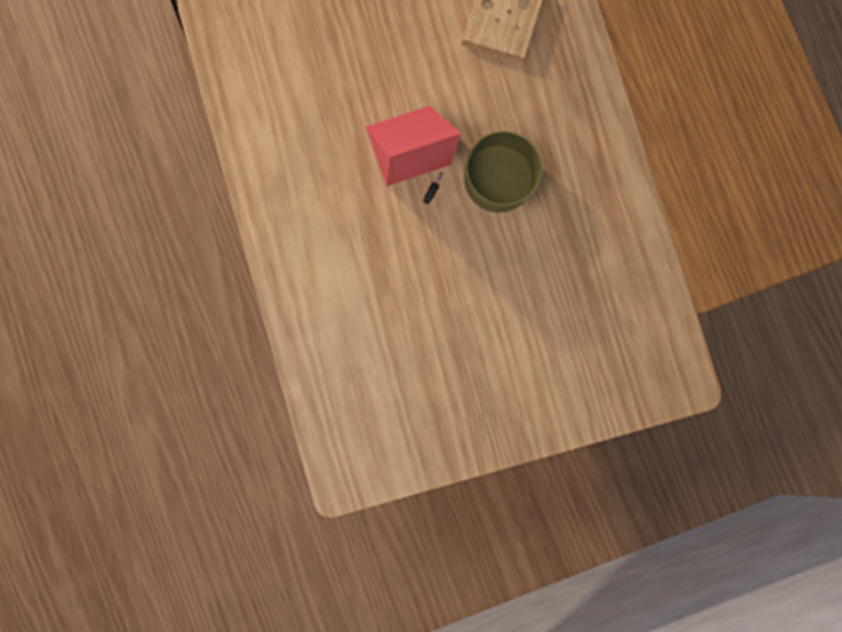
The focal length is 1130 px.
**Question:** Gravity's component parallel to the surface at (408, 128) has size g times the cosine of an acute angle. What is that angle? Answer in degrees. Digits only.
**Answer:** 31

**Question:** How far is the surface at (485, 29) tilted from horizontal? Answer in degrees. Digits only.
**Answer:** 1

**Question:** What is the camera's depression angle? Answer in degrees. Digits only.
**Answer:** 82

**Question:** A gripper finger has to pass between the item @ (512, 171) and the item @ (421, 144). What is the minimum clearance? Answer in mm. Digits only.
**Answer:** 13

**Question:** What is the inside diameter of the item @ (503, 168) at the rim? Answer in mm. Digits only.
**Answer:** 74

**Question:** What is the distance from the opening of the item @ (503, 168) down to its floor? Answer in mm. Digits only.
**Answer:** 41

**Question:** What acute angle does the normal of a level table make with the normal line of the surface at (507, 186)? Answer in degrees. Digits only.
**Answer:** 0

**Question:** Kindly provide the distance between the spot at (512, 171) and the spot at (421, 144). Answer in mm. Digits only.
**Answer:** 146

